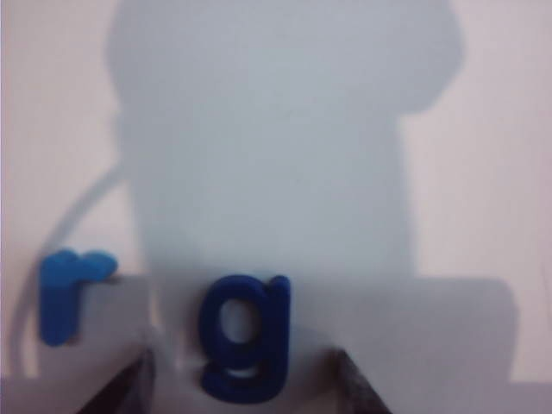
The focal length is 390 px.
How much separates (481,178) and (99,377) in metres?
0.113

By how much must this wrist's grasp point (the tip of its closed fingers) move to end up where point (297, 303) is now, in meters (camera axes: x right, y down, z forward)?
(0.013, -0.011, 0.008)

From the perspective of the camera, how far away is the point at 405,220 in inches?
3.97

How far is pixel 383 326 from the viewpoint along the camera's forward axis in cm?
10.5

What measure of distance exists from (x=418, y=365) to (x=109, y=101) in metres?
0.105

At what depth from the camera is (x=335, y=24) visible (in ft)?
0.309

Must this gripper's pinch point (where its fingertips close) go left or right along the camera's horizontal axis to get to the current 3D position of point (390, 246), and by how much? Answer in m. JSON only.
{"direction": "right", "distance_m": 0.037}

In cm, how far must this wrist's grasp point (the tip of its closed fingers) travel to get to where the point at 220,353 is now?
0.8

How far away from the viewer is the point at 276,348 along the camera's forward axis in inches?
3.89

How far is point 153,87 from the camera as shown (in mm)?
96

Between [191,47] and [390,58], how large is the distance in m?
0.048

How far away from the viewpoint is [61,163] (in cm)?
9.8

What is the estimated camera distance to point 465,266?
0.103 metres

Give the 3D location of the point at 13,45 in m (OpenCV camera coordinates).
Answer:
(-0.065, -0.039, 0.094)

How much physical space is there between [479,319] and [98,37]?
120 millimetres

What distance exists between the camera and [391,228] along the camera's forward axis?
101 millimetres

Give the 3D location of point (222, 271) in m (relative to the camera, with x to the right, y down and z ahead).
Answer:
(-0.015, 0.017, 0.102)

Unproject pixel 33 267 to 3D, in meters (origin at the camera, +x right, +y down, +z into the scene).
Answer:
(-0.064, 0.016, 0.102)

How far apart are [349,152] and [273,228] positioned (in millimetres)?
27

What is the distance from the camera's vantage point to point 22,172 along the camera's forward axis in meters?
0.099
